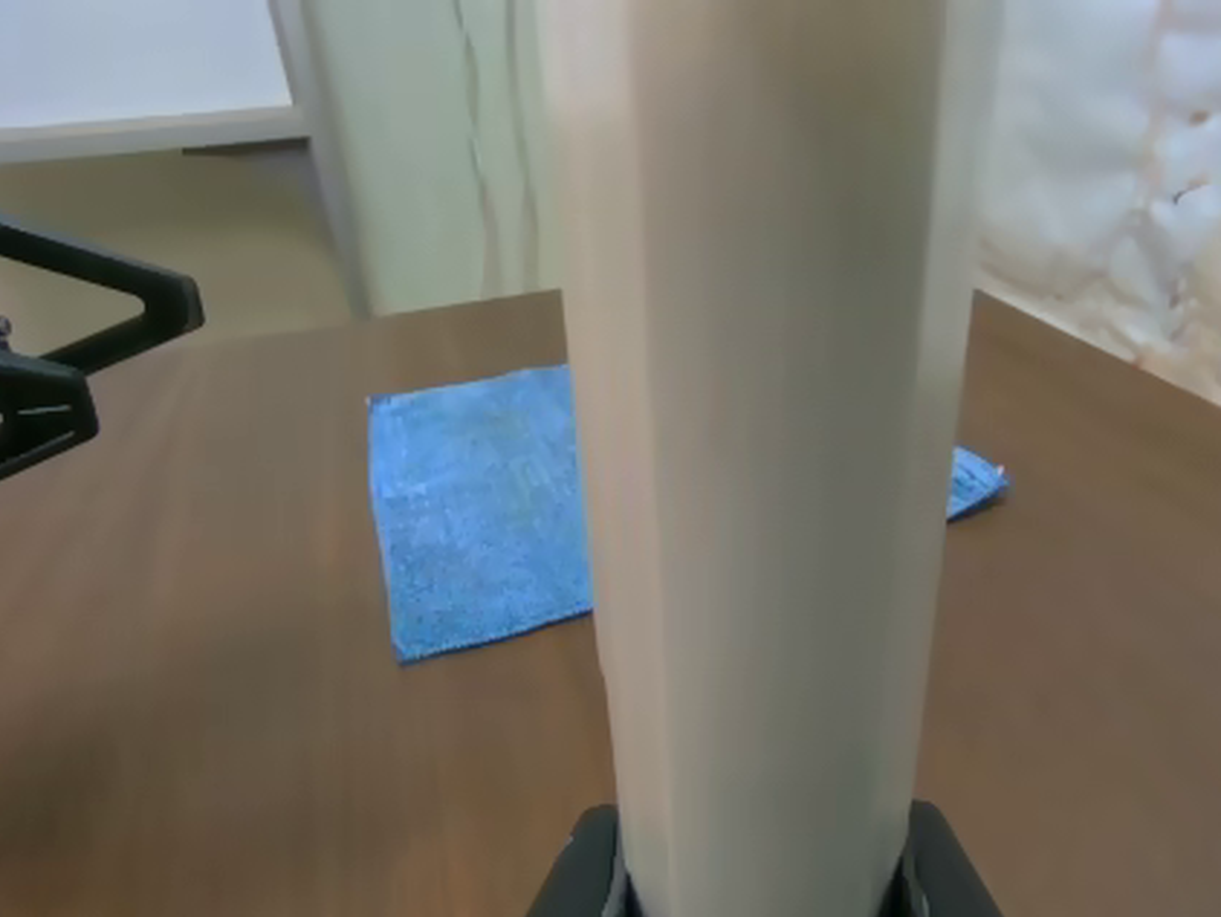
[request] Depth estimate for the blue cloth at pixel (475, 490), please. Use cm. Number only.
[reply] 52.2
